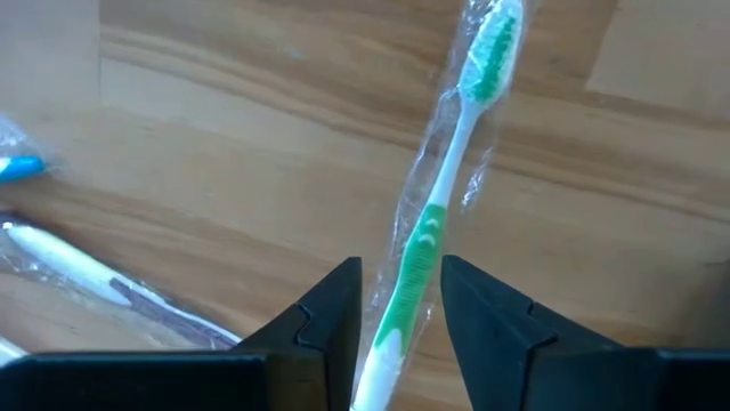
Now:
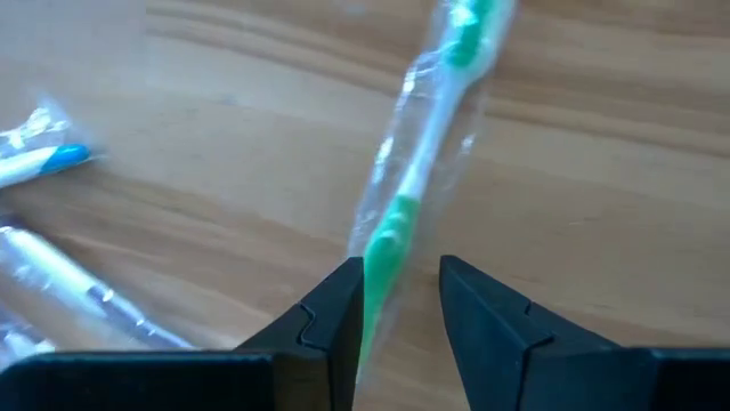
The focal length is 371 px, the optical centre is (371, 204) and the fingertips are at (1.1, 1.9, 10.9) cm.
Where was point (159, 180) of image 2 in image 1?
[119, 191]
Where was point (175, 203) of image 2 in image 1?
[138, 211]
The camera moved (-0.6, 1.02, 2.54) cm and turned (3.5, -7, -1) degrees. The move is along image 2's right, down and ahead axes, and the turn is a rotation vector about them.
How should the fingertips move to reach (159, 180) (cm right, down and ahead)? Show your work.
Same point in image 1: (119, 191)
Lens distortion: small
With the camera's turn undone = (119, 191) rotated by (-3.5, 7, 1) degrees = (181, 210)
Shift in y = 210 - 180 = 30 px
Pixels from centre = 210 - 204 = 6 px
Depth = (focal length * move down - pixels from centre * move ahead) / shift = (371 * 1.02 - 6 * 2.54) / 30 = (378.42 - 15.24) / 30 = 363.18 / 30 = 12.1 cm
Right of the camera = (x - centre x) * depth / focal length = (159 - 371) * 12.1 / 371 = -6.9 cm
Down from the camera = (y - centre y) * depth / focal length = (180 - 204) * 12.1 / 371 = -0.8 cm
From the fingertips = (right, down, depth) - fingertips = (-6.9, -0.8, 12.1) - (1.1, 1.9, 10.9) = (-8.0, -2.7, 1.2) cm
Would the fingertips close on that exact spot? no
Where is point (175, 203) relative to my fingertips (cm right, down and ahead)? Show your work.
Same point in image 1: (138, 211)
Lens distortion: small
With the camera's turn undone = (138, 211) rotated by (-3.5, 7, 1) degrees = (196, 229)
Shift in y = 229 - 203 = 26 px
Pixels from centre = 229 - 204 = 25 px
Depth = (focal length * move down - pixels from centre * move ahead) / shift = (371 * 1.02 - 25 * 2.54) / 26 = (378.42 - 63.5) / 26 = 314.92 / 26 = 12.1 cm
Right of the camera = (x - centre x) * depth / focal length = (175 - 371) * 12.1 / 371 = -6.4 cm
Down from the camera = (y - centre y) * depth / focal length = (203 - 204) * 12.1 / 371 = 0.0 cm
From the fingertips = (right, down, depth) - fingertips = (-6.4, 0.0, 12.1) - (1.1, 1.9, 10.9) = (-7.5, -1.9, 1.2) cm
Would the fingertips close on that exact spot? no
